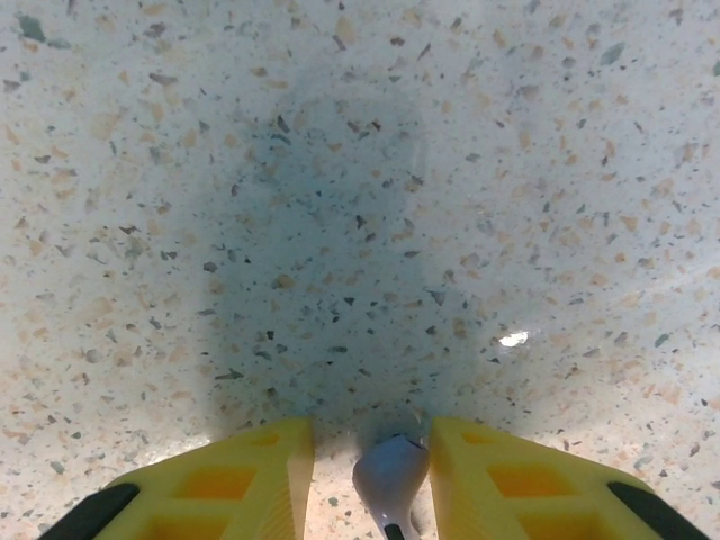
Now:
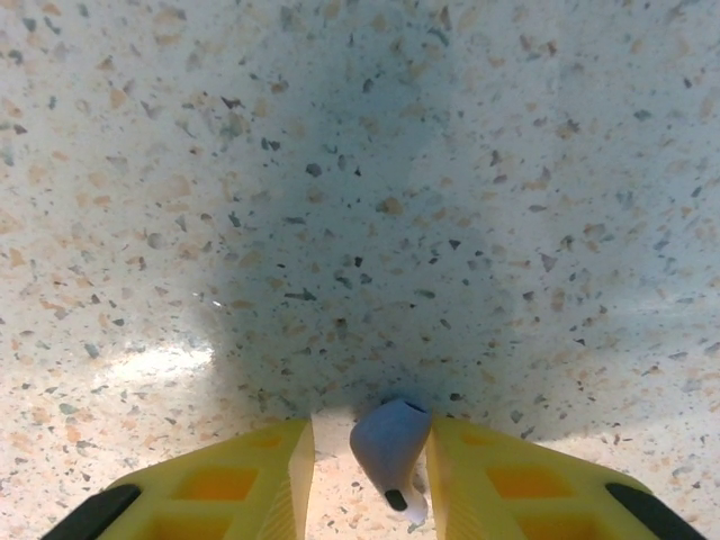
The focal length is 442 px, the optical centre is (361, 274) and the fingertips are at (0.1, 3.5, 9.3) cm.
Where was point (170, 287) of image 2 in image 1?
[114, 394]
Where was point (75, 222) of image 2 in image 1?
[21, 355]
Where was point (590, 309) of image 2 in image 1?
[491, 330]
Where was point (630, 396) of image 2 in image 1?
[562, 401]
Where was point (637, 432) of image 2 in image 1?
[583, 434]
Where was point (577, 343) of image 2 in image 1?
[492, 363]
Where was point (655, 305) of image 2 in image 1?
[550, 312]
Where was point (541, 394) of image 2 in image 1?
[477, 417]
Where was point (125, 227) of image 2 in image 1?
[64, 351]
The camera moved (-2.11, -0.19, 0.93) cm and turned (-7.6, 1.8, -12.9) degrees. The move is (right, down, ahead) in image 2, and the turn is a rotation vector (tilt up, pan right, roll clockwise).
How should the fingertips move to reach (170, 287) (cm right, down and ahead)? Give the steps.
Same point in image 1: (114, 394)
Lens distortion: small
Corrected for the turn = (114, 394) rotated by (7.6, -1.8, 12.9) degrees = (86, 276)
Parallax in x = 86 − 170 = -84 px
Pixels from centre = 86 − 361 = -275 px
Depth = (focal length × move right − pixels from centre × move ahead) ÷ parallax = (442 × (-2.11) − (-275) × 0.93) ÷ (-84) = (-932.62 − (-255.75)) ÷ (-84) = -676.87 ÷ (-84) = 8.1 cm
Right of the camera = (x − centre x) × depth ÷ focal length = (170 − 361) × 8.1 ÷ 442 = -3.5 cm
Down from the camera = (y − centre y) × depth ÷ focal length = (287 − 274) × 8.1 ÷ 442 = 0.2 cm
Offset = (right, down, depth) − fingertips = (-3.5, 0.2, 8.1) − (0.1, 3.5, 9.3) = (-3.6, -3.3, -1.2) cm
Between the fingers? no
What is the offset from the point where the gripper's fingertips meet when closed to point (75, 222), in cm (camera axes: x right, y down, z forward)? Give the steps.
Same point in image 1: (21, 355)
Lens distortion: small
Corrected for the turn = (21, 355) rotated by (7.6, -1.8, 12.9) degrees = (-3, 217)
Parallax in x = -3 − 75 = -78 px
Pixels from centre = -3 − 361 = -364 px
Depth = (focal length × move right − pixels from centre × move ahead) ÷ parallax = (442 × (-2.11) − (-364) × 0.93) ÷ (-78) = (-932.62 − (-338.52)) ÷ (-78) = -594.1 ÷ (-78) = 7.6 cm
Right of the camera = (x − centre x) × depth ÷ focal length = (75 − 361) × 7.6 ÷ 442 = -4.9 cm
Down from the camera = (y − centre y) × depth ÷ focal length = (222 − 274) × 7.6 ÷ 442 = -0.9 cm
Offset = (right, down, depth) − fingertips = (-4.9, -0.9, 7.6) − (0.1, 3.5, 9.3) = (-5.0, -4.4, -1.7) cm
Between the fingers? no
